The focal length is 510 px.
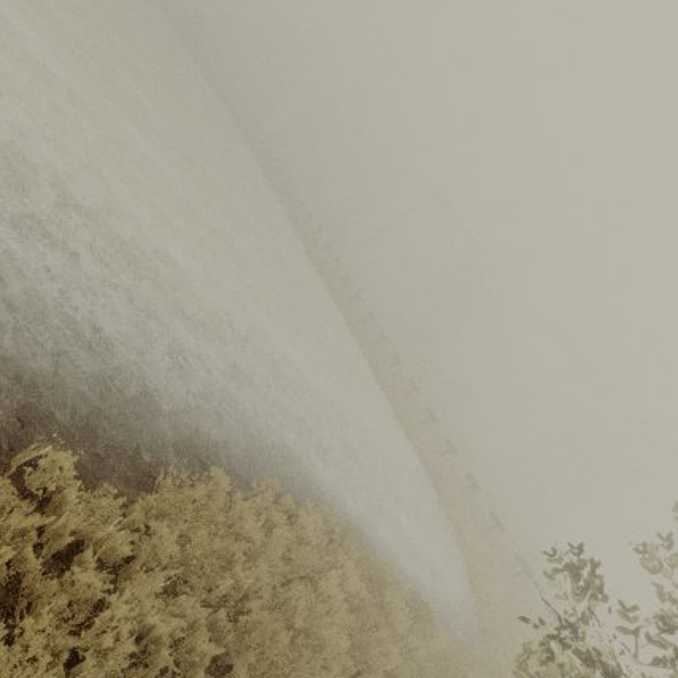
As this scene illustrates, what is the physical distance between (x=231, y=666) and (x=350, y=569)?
3.13 meters

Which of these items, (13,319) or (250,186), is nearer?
(13,319)

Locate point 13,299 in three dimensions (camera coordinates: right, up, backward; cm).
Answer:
(-401, 49, -594)

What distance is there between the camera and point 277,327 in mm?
16559

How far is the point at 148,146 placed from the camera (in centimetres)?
1635

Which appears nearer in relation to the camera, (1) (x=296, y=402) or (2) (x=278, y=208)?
(1) (x=296, y=402)

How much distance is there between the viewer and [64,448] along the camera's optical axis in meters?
5.33

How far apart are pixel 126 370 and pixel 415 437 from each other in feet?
63.8

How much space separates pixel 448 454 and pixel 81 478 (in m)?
26.1

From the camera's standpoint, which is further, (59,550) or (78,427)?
(78,427)

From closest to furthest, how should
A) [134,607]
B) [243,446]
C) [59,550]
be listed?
[59,550] < [134,607] < [243,446]

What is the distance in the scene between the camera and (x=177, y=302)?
10.4 meters

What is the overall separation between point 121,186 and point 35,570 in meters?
9.85

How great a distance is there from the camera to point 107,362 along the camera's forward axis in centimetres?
691

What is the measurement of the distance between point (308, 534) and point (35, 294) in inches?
207

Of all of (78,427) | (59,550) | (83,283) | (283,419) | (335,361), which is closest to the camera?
(59,550)

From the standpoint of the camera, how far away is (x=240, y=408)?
9.99 metres

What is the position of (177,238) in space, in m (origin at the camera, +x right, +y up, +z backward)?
(-4.35, 2.69, -13.04)

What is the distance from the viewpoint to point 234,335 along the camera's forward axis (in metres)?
12.3

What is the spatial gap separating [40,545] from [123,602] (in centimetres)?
89

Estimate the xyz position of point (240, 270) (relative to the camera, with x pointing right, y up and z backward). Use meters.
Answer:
(-3.40, 2.37, -16.96)
